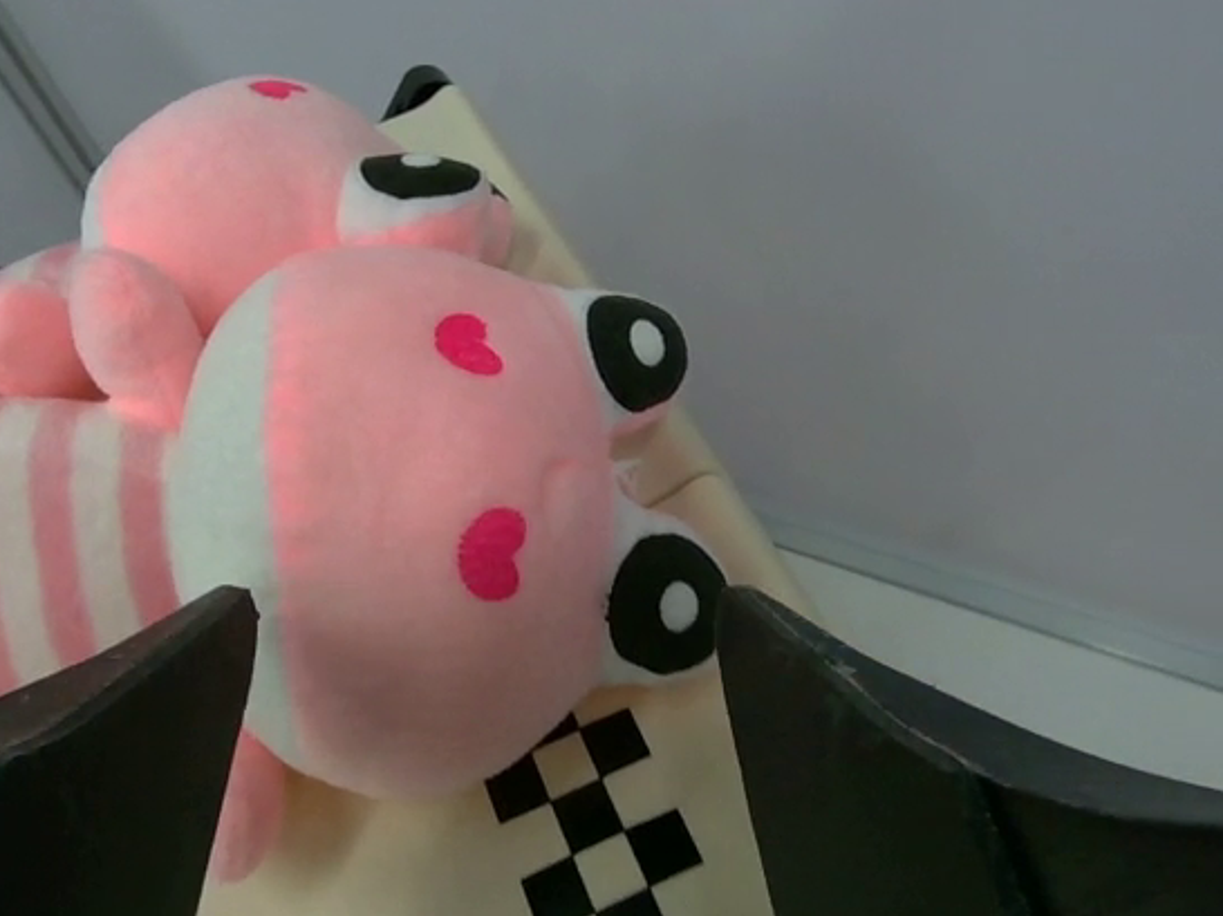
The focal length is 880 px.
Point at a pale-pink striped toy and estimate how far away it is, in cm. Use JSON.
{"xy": [379, 453], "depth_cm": 15.2}
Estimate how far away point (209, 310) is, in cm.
19.5
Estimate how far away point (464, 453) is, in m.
0.155
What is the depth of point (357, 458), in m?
0.151
